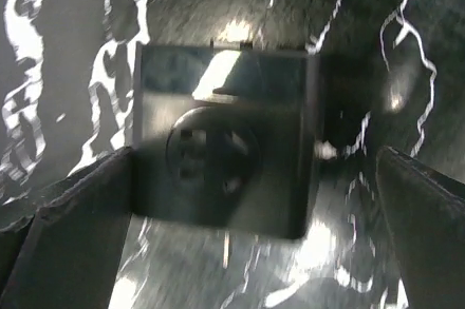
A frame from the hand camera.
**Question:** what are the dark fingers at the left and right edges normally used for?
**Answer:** grabbing and holding things

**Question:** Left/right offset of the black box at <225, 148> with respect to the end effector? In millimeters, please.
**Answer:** 9mm left

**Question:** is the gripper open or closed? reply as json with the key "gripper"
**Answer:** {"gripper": "open"}

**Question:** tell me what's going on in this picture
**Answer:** a dark, boxy object with a round emblem on it sits on a shiny black surface with white marble-like veins. dark gripper fingers show at the left and right edges, and bright light reflects off the surface. the picture is a bit blurry.

